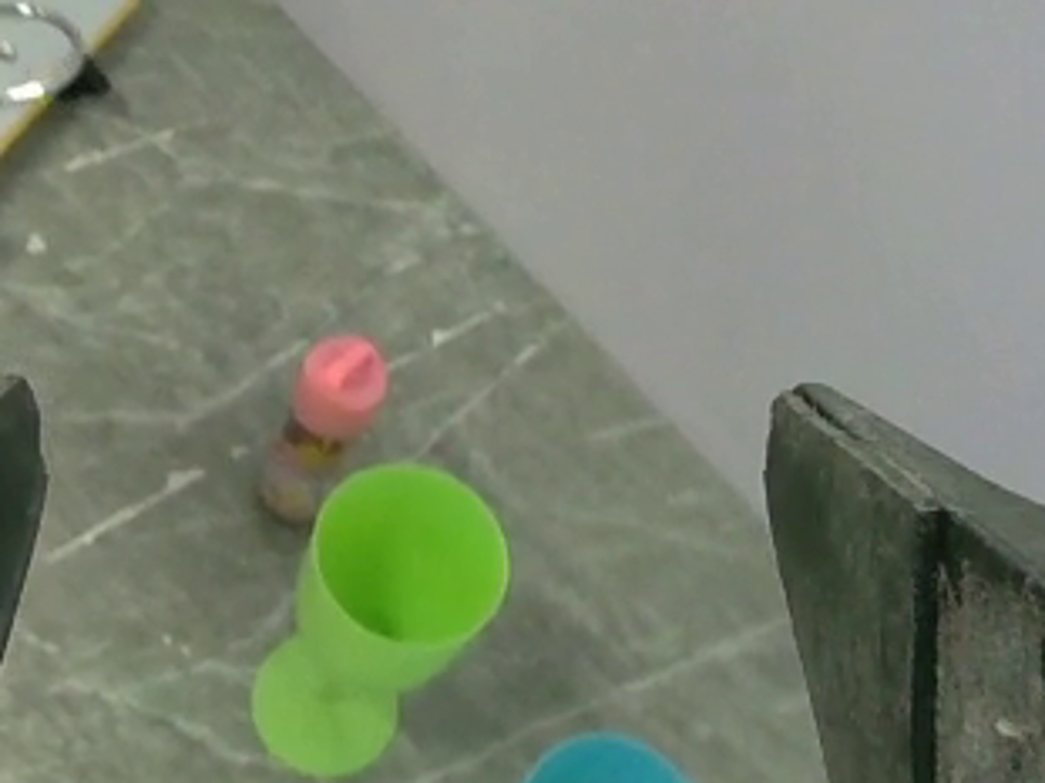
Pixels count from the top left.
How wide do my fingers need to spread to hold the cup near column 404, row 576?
The cup near column 404, row 576: about 7.0 cm.
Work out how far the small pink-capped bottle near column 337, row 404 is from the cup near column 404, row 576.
My estimate is 8.7 cm.
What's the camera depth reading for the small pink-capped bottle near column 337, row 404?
Close to 63.3 cm.
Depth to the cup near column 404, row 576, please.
I'd estimate 60.2 cm.
